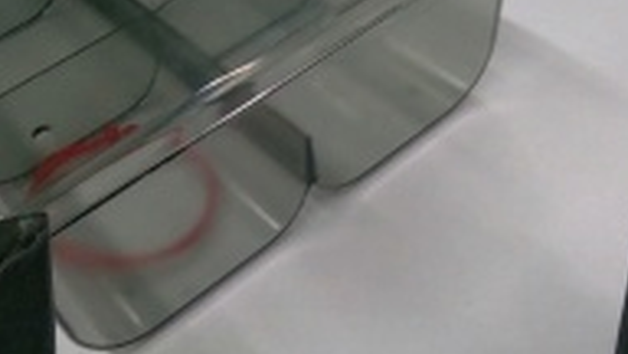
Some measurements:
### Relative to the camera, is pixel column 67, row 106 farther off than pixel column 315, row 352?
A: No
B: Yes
B

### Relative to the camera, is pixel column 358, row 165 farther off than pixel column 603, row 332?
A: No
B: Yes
B

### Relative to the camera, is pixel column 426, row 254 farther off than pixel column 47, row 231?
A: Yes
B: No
A

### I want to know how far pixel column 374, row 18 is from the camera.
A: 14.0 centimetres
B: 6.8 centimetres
A

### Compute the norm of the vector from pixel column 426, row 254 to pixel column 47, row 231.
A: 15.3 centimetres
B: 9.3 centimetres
B

